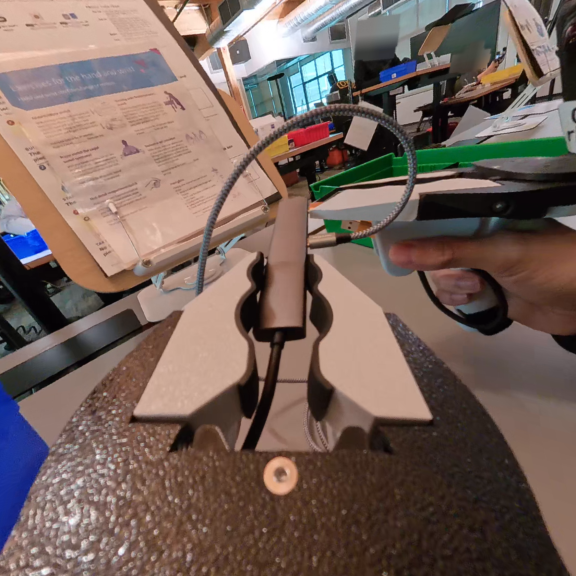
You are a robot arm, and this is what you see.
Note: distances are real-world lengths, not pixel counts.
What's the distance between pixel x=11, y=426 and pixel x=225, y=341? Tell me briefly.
The straight-line distance between pixel x=11, y=426 and pixel x=225, y=341 is 26.6 cm.

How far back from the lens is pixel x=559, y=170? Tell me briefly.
Pixel x=559, y=170 is at a depth of 14.3 cm.

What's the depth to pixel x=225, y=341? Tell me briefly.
The distance between the lens and pixel x=225, y=341 is 8.3 cm.

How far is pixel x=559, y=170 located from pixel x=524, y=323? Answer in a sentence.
The direct distance between pixel x=559, y=170 and pixel x=524, y=323 works out to 9.8 cm.

